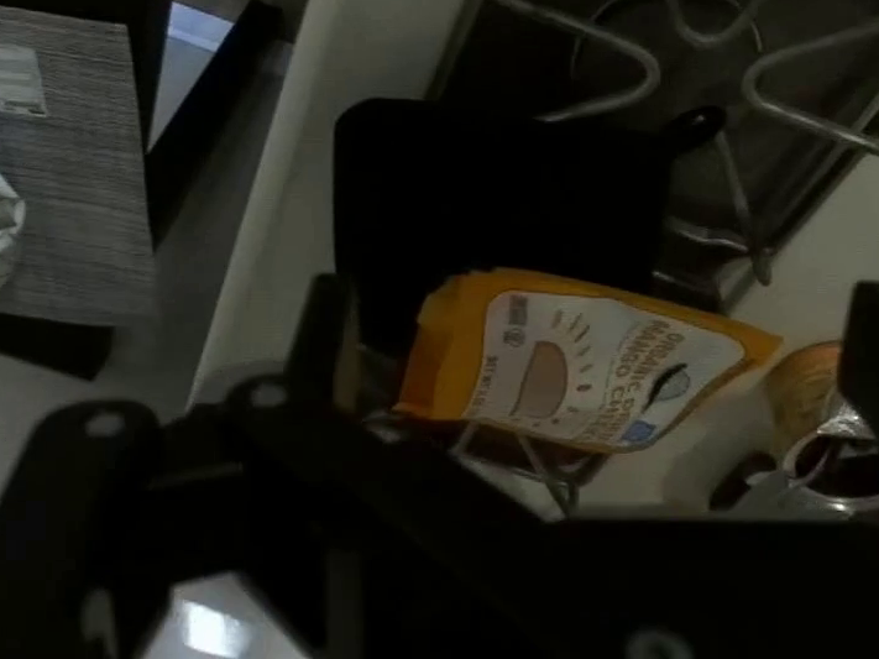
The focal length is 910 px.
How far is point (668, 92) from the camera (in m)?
0.422
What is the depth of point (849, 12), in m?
0.417
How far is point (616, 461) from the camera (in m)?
0.635
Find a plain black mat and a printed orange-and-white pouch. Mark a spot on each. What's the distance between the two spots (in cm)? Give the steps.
Plain black mat: pixel (497, 195), depth: about 45.3 cm
Printed orange-and-white pouch: pixel (576, 362), depth: about 51.1 cm
Gap across the image: about 10.5 cm
Depth gap = 51.1 - 45.3 = 5.8 cm
Straight-line distance = sqrt(gap across the image^2 + depth gap^2) = sqrt(10.5^2 + 5.8^2) = 12.0 cm
